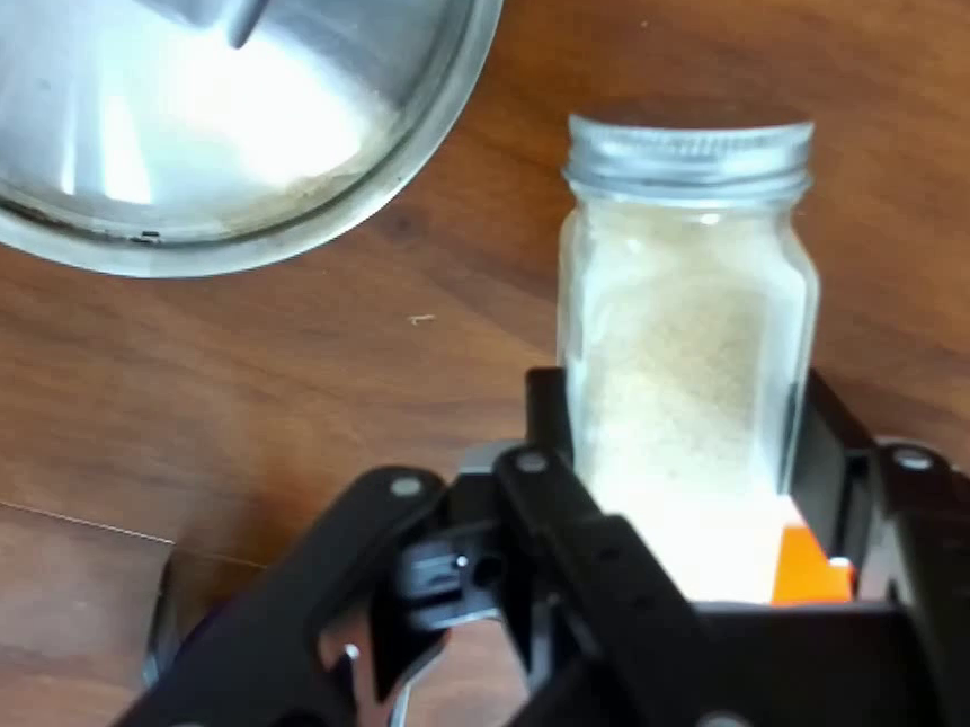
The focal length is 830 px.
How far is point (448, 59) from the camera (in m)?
0.223
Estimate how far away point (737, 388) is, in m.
0.145
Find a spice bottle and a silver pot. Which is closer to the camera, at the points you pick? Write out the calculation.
Spice bottle: pixel (686, 272), depth: about 14.0 cm
Silver pot: pixel (156, 88), depth: about 22.3 cm
Depths: 14.0 < 22.3
Answer: spice bottle
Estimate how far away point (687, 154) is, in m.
0.134
